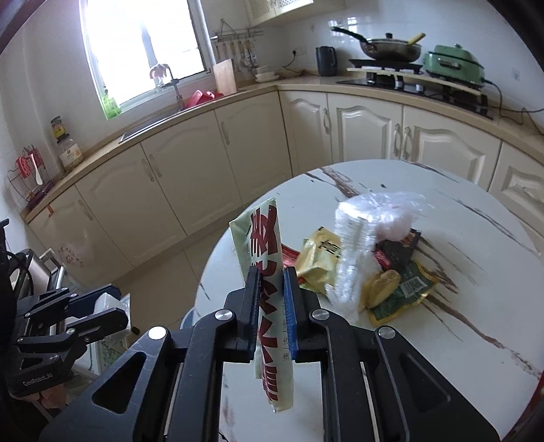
Say how far the spot at (97, 144) is from the spot at (92, 251). In cm, please.
82.2 cm
How far is it from the spot at (190, 63) over to the spot at (277, 328)? In cm, please.
199.3 cm
How far back from the lens is the spot at (109, 198)? In cm, please.
93.5 cm
